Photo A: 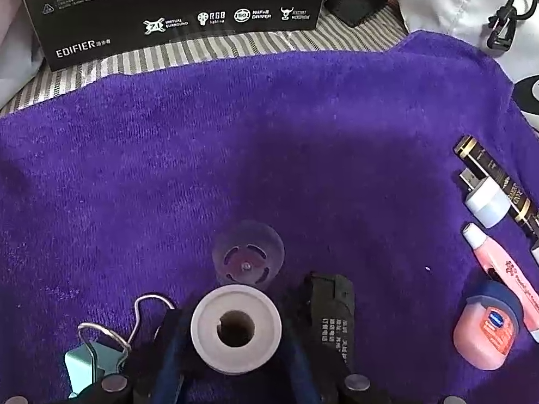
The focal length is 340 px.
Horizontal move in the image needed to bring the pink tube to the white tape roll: left.
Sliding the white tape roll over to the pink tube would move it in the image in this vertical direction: up.
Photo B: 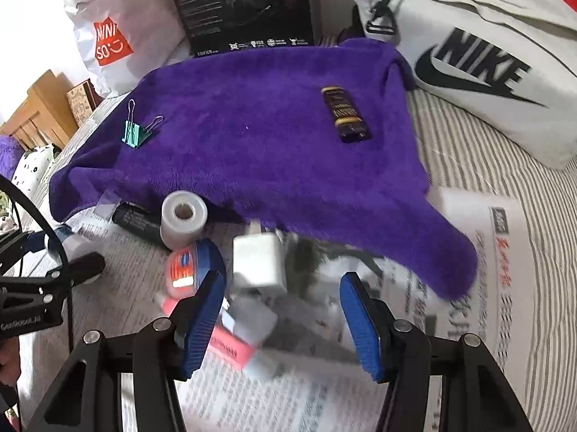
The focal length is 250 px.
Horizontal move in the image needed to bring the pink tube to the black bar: left.
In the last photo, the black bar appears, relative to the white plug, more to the left.
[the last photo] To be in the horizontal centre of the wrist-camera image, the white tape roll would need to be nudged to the right.
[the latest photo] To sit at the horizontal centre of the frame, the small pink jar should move right.
